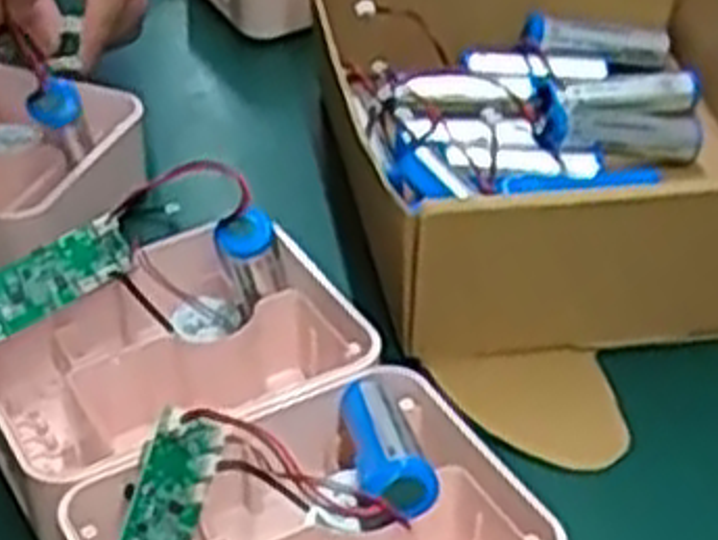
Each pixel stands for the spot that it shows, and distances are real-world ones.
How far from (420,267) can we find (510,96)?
0.556ft

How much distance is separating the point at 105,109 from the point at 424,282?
0.16 meters

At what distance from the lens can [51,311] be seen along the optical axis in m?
0.48

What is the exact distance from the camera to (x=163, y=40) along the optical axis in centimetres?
69.1

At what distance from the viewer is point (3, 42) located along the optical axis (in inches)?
23.57

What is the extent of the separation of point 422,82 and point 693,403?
0.19 metres

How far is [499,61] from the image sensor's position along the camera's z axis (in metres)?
0.65

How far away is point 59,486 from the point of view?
0.41m

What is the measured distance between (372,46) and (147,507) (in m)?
0.27

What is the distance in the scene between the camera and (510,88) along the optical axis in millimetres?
638

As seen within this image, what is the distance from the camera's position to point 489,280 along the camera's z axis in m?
0.50

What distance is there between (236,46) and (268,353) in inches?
10.68

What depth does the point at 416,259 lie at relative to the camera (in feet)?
1.59

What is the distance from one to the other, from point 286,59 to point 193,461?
0.33 meters

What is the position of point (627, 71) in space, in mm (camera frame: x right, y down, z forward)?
(120, -89, 646)

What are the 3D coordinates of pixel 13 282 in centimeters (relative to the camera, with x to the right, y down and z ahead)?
(-12.0, 0.4, 46.8)

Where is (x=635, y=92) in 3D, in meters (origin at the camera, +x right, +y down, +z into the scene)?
(0.122, -0.078, 0.635)

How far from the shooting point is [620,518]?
0.47 metres
